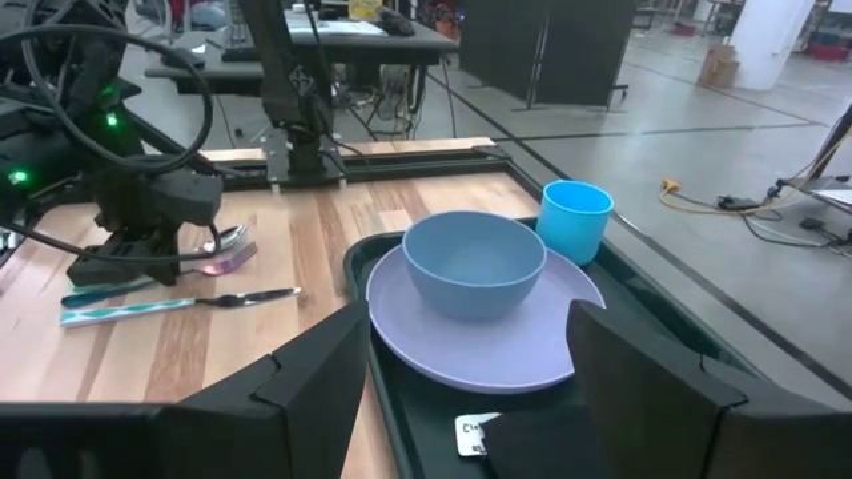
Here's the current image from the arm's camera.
The horizontal and vertical correction to target the white tag located at [469, 433] is 0.9 inches right and 8.5 inches down.
The horizontal and vertical correction to target the black napkin located at [542, 443] is 3.2 inches right and 8.5 inches down.
The gap from the gripper tips to the bowl located at [474, 253] is around 16.0 inches.
